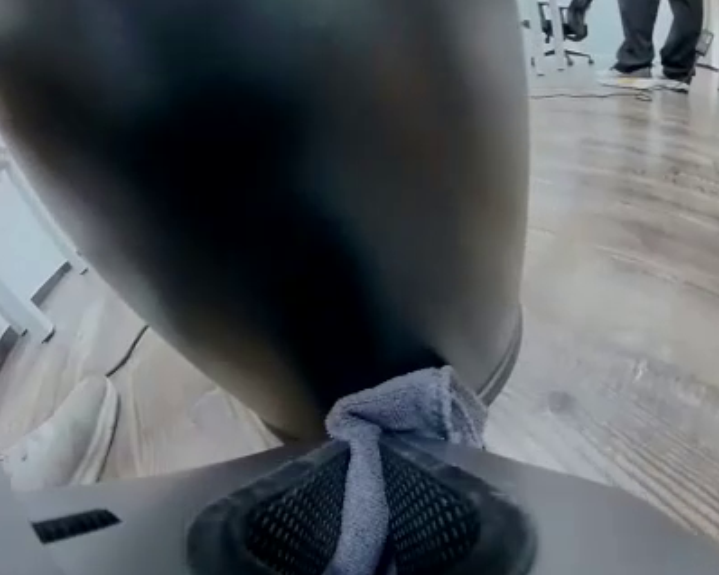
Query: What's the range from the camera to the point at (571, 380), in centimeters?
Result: 12.5
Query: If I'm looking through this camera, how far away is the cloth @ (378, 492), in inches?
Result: 3.6
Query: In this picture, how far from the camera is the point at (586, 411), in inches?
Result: 4.3
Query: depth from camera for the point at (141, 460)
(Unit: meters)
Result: 0.173
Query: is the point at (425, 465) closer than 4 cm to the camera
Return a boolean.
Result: False
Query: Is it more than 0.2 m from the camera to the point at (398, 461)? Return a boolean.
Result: False
